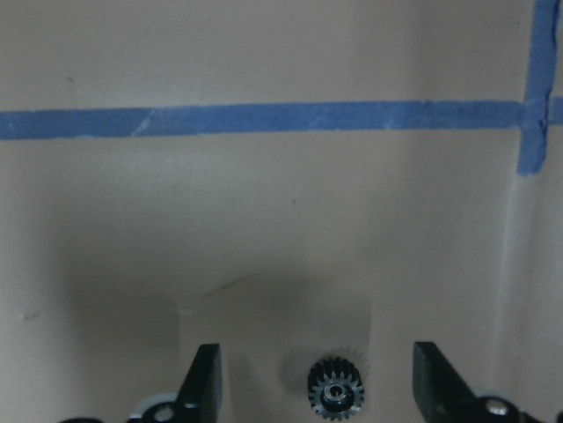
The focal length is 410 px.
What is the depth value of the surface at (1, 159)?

Roughly 14.8 cm.

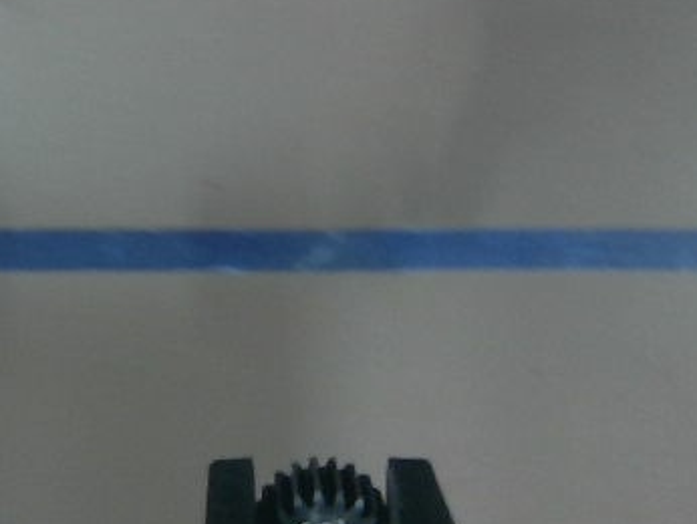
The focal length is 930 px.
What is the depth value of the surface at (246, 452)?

Roughly 25.5 cm.

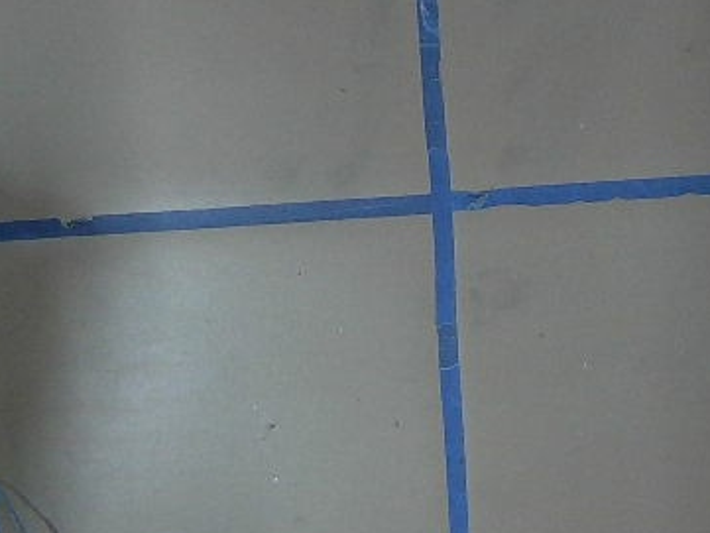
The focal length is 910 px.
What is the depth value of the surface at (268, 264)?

Roughly 46.4 cm.

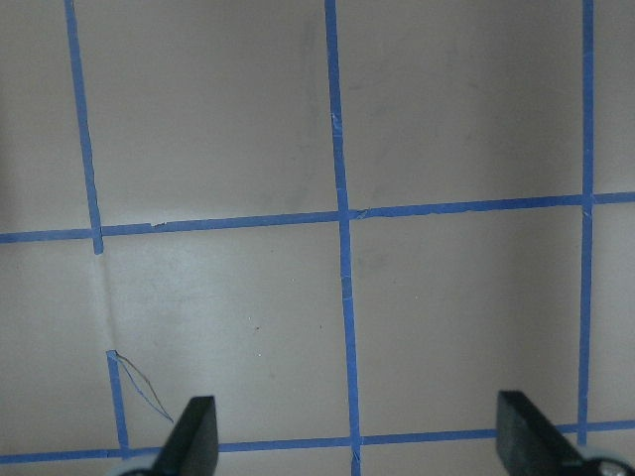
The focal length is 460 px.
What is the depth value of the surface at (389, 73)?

Roughly 43.6 cm.

